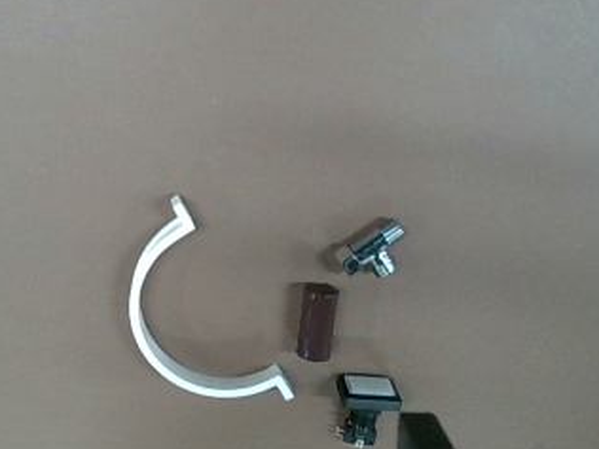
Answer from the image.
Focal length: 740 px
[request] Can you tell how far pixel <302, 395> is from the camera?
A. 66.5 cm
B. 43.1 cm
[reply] A
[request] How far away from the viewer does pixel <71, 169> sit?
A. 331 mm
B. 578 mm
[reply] B
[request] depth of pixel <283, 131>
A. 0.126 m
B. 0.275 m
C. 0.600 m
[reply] C
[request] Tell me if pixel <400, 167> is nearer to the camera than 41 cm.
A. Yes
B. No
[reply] B
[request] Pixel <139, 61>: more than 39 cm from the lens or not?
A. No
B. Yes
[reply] B
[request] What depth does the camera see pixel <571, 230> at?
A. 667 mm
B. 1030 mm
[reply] A
